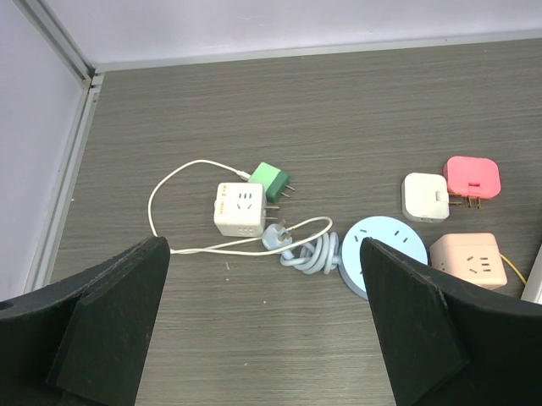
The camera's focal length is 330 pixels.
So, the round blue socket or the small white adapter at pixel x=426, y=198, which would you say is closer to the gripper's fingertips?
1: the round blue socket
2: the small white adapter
1
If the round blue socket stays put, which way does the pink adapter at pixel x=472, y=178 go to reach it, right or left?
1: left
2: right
1
